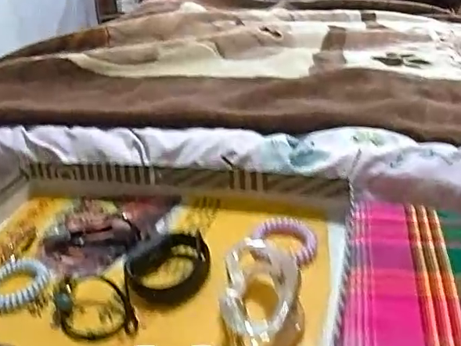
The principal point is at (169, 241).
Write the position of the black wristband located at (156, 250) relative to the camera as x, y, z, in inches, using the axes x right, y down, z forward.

(-0.3, 0.3, 14.0)

